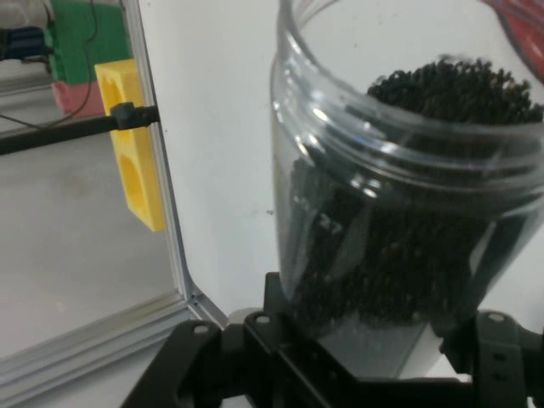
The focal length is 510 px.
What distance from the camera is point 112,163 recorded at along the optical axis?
1.678 meters

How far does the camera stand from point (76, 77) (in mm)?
2041

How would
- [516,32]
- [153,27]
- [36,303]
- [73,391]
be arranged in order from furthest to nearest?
[36,303] → [73,391] → [153,27] → [516,32]

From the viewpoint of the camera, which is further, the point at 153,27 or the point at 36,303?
the point at 36,303

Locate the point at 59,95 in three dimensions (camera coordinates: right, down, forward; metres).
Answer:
(-0.871, -0.444, 2.128)

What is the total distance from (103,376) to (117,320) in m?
0.097

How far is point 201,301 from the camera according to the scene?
0.948m

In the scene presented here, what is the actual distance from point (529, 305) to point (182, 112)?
0.463m

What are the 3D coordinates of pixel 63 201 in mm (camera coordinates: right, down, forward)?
(-602, -8, 1492)

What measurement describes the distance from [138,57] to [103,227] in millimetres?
647

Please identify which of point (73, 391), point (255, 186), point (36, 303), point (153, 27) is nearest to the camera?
point (255, 186)

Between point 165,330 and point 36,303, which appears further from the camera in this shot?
point 36,303

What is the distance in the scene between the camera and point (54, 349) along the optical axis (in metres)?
0.877

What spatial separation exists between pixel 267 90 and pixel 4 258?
106.2cm

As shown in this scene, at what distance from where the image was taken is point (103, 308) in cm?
105.0

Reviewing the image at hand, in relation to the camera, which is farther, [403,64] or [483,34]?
[403,64]

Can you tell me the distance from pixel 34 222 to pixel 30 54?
4.166 ft

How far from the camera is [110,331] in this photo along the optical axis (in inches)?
35.63

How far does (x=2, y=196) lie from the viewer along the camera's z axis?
5.114 ft

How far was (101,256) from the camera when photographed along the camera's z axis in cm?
122.4

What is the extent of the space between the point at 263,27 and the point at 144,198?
1.989 feet

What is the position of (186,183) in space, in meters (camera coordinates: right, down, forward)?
(-0.117, -0.028, 0.703)

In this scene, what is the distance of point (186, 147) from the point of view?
0.661 meters
